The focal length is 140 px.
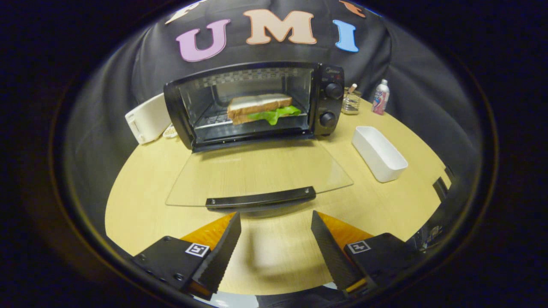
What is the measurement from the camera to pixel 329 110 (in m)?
0.25

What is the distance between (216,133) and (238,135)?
5.0 centimetres

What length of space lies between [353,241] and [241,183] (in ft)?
0.63

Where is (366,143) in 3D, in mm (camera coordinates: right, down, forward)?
(179, -37, 241)

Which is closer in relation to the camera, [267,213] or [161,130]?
[267,213]

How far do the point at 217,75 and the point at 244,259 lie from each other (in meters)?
0.31

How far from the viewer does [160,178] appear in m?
0.23

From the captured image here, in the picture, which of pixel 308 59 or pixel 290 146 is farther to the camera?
pixel 308 59

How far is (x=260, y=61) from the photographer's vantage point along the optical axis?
169 millimetres

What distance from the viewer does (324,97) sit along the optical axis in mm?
230

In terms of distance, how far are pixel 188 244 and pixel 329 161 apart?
0.27 metres

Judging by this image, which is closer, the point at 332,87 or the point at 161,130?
the point at 332,87

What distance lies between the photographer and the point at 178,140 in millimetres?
330

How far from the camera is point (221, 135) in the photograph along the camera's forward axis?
0.28 m

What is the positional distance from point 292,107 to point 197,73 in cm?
18.4

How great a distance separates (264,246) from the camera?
15.1cm

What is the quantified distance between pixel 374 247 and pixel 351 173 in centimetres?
20.5

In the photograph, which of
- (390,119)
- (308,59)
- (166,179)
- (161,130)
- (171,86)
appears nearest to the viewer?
(171,86)

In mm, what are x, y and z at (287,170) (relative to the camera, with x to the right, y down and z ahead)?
(19, 22, 247)

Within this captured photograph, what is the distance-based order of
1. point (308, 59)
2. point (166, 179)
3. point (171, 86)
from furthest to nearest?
point (308, 59)
point (166, 179)
point (171, 86)

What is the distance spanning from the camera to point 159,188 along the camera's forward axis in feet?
0.69

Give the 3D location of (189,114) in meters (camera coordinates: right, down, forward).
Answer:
(-0.168, -0.101, 0.219)

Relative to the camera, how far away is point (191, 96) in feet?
0.68
